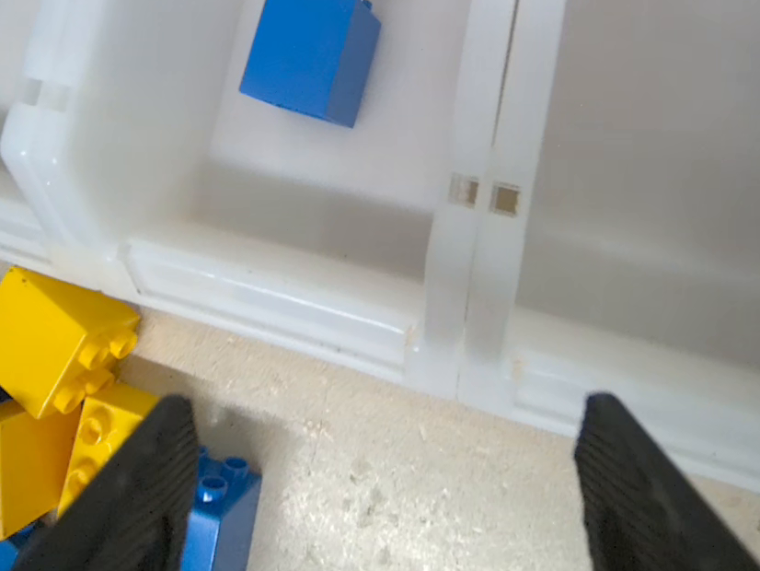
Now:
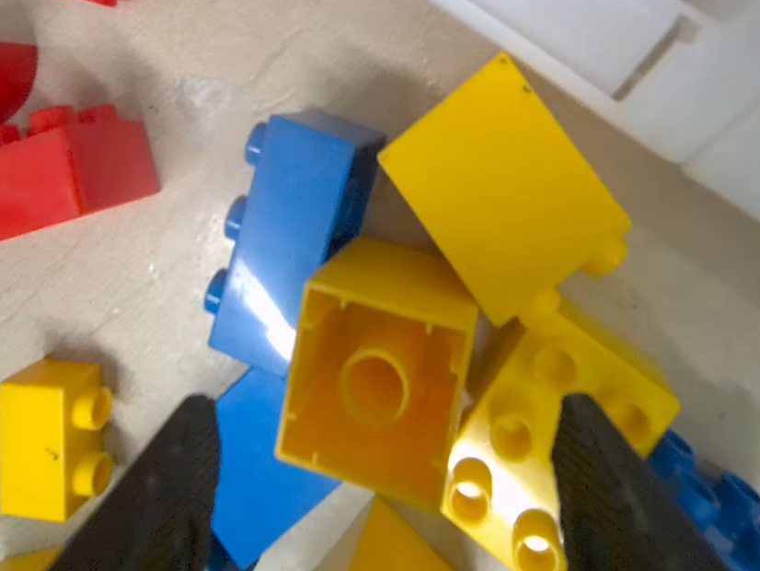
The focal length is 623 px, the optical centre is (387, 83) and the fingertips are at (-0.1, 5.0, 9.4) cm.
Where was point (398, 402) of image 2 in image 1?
out of view
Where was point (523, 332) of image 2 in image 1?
[71, 416]
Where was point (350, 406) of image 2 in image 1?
out of view
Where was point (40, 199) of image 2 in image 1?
out of view
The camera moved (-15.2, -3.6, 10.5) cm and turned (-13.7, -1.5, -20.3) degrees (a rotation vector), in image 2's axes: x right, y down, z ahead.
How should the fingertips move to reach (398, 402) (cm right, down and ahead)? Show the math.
Same point in image 1: out of view, so can't triangulate
Estimated depth ≈ 11.6 cm
Right of the camera ≈ 0.2 cm
Down from the camera ≈ 5.6 cm
Offset = (right, down, depth) - fingertips = (0.2, 5.6, 11.6) - (-0.1, 5.0, 9.4) = (0.3, 0.6, 2.2) cm
Between the fingers? no
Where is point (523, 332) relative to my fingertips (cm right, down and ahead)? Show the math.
Same point in image 1: (71, 416)
Lens distortion: small
Corrected for the turn = (71, 416) rotated by (13.7, 1.5, 20.3) degrees = (49, 131)
Shift in x = 49 - 523 = -474 px
Pixels from centre = 49 - 387 = -338 px
Depth = (focal length · move right - pixels from centre · move ahead) / shift = (623 · (-15.2) - (-338) · 10.5) / (-474) = (-9469.6 - (-3549)) / (-474) = -5920.6 / (-474) = 12.5 cm
Right of the camera ≈ 2.7 cm
Down from the camera ≈ 4.7 cm
Offset = (right, down, depth) - fingertips = (2.7, 4.7, 12.5) - (-0.1, 5.0, 9.4) = (2.8, -0.3, 3.1) cm
Between the fingers? no
